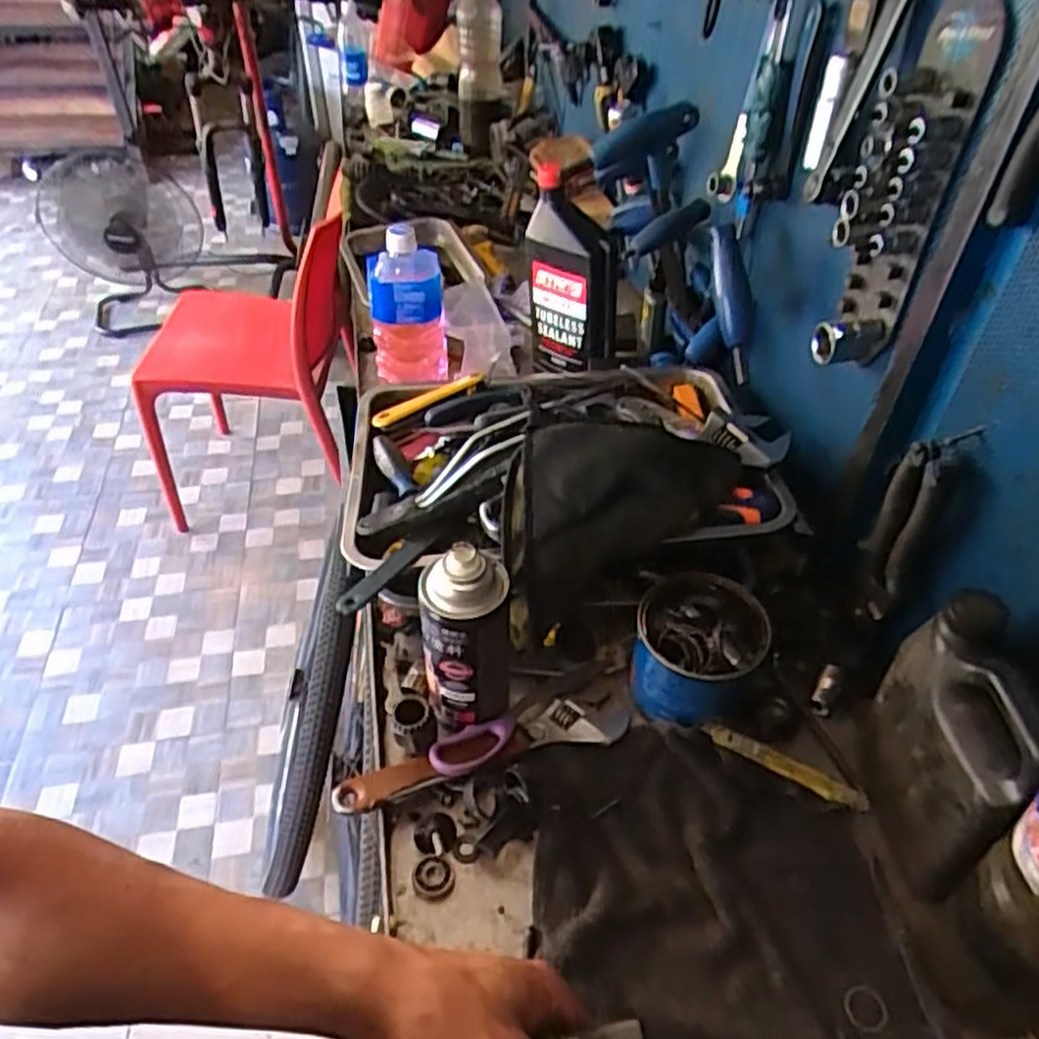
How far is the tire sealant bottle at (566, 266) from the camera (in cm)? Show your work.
Edges: (554, 161), (575, 371)
True size ≈ 24.7 cm
Size in pixels = sqrt((575 - 554)^2 + (371 - 161)^2) = 211 px
Focal length ≈ 770 px
Distance = focal length * true size / size in pixels = 770 * 24.7 / 211 = 90.1 cm
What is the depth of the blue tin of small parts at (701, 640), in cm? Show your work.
Edges: (701, 572), (701, 725)
True size ≈ 12.3 cm
Size in pixels = 725 - 572 = 153 px
Distance = focal length * true size / size in pixels = 770 * 12.3 / 153 = 61.9 cm
